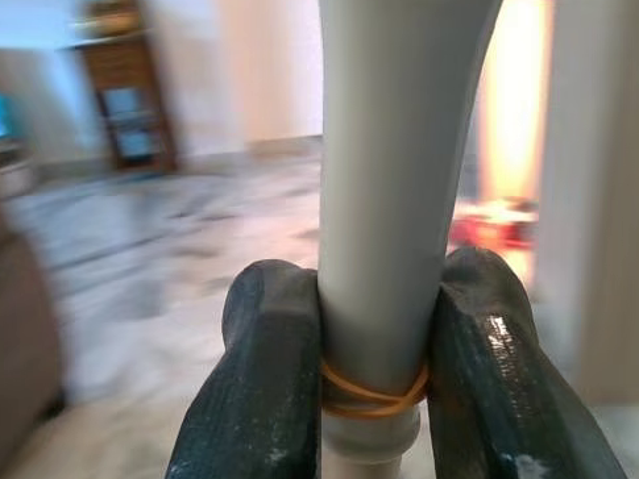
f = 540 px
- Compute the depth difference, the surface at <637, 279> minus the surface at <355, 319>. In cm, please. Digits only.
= 86.1
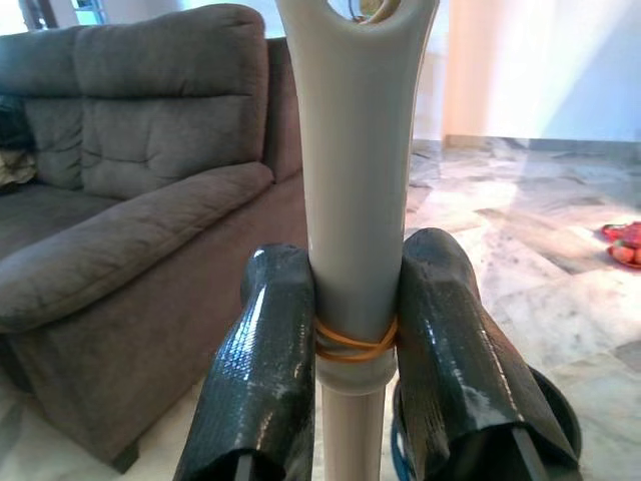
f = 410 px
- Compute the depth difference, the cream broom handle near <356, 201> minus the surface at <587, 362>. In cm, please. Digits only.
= -105.8
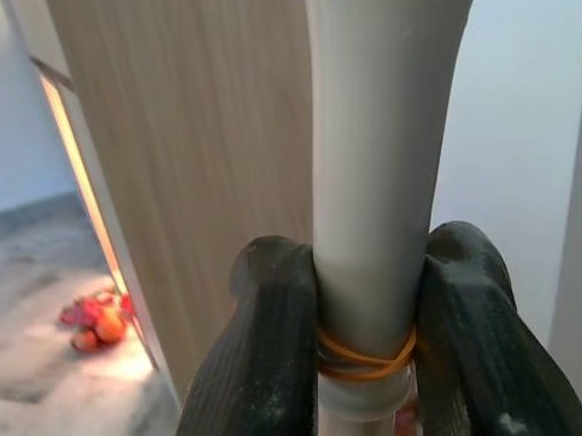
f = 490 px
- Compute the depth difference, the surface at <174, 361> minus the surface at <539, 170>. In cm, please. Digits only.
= 33.9
